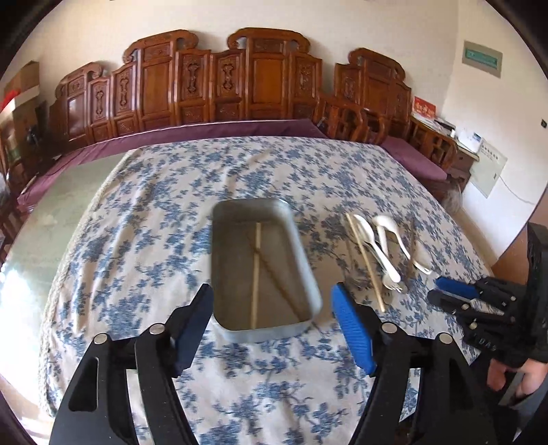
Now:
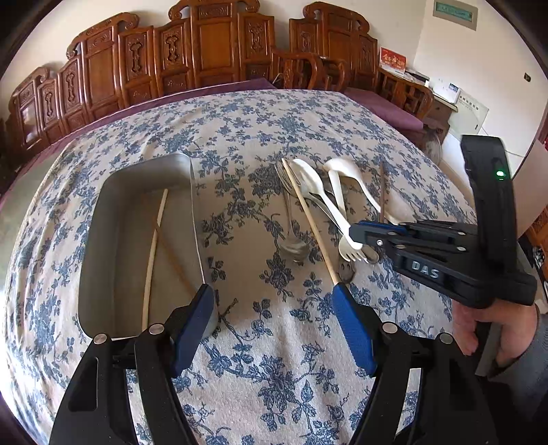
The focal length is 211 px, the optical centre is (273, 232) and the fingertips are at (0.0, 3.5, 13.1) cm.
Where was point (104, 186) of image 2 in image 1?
[215, 213]
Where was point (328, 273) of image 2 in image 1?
[376, 297]
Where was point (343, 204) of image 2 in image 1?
[387, 252]
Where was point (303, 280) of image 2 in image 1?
[361, 300]
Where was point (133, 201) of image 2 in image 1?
[228, 226]
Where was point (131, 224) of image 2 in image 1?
[229, 245]
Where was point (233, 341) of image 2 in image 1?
[319, 336]
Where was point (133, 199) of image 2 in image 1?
[228, 225]
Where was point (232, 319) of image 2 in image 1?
[318, 322]
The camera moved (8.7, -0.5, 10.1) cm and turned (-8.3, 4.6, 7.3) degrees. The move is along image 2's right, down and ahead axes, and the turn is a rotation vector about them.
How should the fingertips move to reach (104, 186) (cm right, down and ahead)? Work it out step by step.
Same point in image 1: (215, 213)
Lens distortion: too large to triangulate
Estimated depth ≈ 19.5 cm
Right of the camera ≈ -20.9 cm
Down from the camera ≈ -5.8 cm
From the fingertips = (right, down, depth) - fingertips = (-20.9, -5.8, 19.5) - (0.0, 3.5, 13.1) = (-20.9, -9.3, 6.4) cm
If I closed now, would that point be between the fingertips? no
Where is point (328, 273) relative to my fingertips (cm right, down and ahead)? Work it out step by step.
Same point in image 1: (376, 297)
Lens distortion: too large to triangulate
Estimated depth ≈ 20.9 cm
Right of the camera ≈ 5.7 cm
Down from the camera ≈ 4.1 cm
From the fingertips = (right, down, depth) - fingertips = (5.7, 4.1, 20.9) - (0.0, 3.5, 13.1) = (5.7, 0.6, 7.8) cm
If I closed now, would that point be between the fingertips? no
